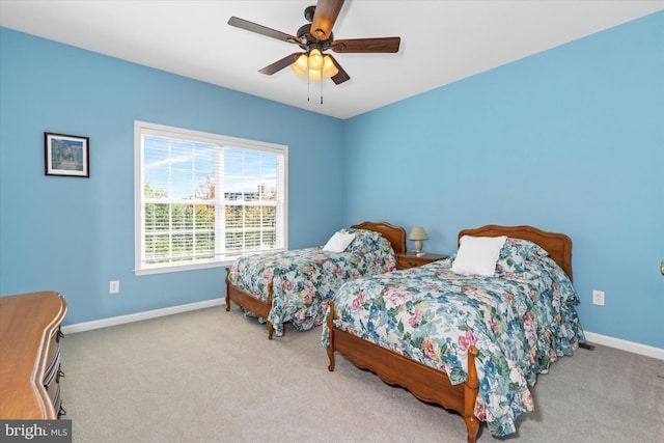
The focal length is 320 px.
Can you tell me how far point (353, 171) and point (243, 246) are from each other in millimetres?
2211

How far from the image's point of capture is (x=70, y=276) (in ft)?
10.5

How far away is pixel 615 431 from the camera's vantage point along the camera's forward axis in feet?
5.90

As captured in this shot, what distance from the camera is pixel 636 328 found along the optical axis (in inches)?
109

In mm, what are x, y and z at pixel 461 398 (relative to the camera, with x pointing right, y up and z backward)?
(693, -952, -1718)

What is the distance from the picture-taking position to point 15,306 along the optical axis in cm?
136

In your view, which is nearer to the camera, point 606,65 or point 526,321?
point 526,321

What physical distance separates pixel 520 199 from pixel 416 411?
99.0 inches

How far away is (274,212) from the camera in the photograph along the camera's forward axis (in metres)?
4.80

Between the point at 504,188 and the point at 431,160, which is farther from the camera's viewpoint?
the point at 431,160

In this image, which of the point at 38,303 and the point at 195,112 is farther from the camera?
the point at 195,112

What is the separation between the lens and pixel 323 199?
5.32 meters

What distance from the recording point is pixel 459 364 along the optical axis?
173 centimetres

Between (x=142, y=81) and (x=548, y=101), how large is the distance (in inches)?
171

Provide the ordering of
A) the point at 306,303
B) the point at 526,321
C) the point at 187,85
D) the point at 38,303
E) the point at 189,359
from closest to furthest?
the point at 38,303 → the point at 526,321 → the point at 189,359 → the point at 306,303 → the point at 187,85

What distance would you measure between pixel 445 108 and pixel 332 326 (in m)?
3.12

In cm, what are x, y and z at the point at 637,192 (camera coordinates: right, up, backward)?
(261, 25, -274)

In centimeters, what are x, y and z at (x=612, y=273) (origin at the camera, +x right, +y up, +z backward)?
(252, -47, -287)

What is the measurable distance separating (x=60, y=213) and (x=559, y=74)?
16.7 ft

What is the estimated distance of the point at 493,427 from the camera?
1.59 m

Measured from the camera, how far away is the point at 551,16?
8.76 ft

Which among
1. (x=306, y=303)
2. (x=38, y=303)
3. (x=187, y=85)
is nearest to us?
(x=38, y=303)

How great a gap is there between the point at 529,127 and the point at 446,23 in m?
1.44
